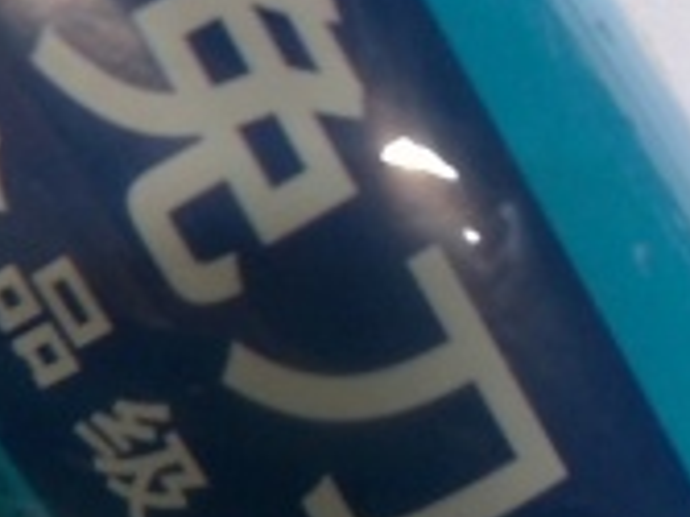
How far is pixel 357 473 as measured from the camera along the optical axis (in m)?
0.046

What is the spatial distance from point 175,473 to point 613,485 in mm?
23

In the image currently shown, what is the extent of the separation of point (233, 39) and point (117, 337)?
0.052 feet

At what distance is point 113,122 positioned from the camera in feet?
0.142

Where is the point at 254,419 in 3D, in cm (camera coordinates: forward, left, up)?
(4.6, 0.5, -0.8)

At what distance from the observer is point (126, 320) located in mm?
45

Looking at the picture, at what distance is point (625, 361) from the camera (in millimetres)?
47

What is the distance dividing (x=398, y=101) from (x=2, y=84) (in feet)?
0.063

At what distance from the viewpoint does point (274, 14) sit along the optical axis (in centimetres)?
4.4

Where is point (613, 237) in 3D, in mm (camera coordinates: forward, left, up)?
(47, -14, 1)

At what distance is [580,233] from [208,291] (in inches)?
0.76

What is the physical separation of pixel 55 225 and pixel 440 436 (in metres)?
0.022

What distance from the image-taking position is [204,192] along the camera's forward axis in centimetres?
4.4

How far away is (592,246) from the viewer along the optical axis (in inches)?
1.84

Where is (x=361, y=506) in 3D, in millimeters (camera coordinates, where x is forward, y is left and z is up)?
(46, -1, -13)

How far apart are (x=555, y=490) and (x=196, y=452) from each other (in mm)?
19

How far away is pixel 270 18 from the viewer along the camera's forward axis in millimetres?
44

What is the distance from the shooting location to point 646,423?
0.154 ft
